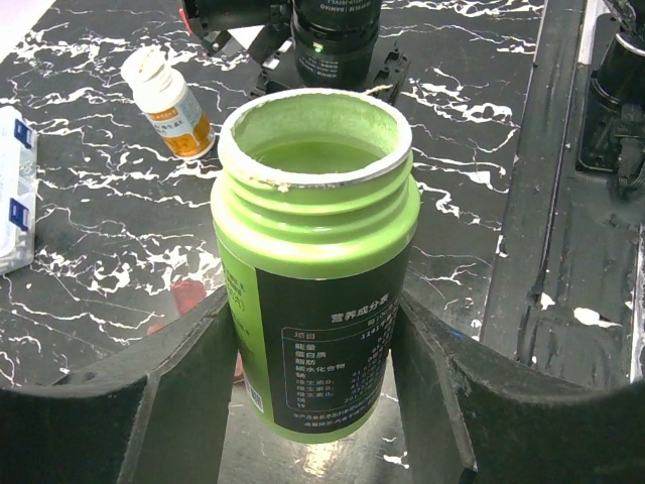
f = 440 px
The Euclidean distance from the amber bottle near (165, 101) to the green bottle near (319, 292) measures 361 mm.
The actual distance between the point at (491, 238) and the point at (257, 382) is close to 285 mm.
The amber bottle near (165, 101) is at a depth of 394 mm.
Measured from the camera, the green bottle near (319, 292) is 92 mm away.
Measured in 3D, the distance from the point at (146, 455) to the point at (543, 76) is 484 mm.
The point at (212, 95) sits 505 mm from the camera.
The estimated depth of the point at (95, 37) from the camera is 606 mm.
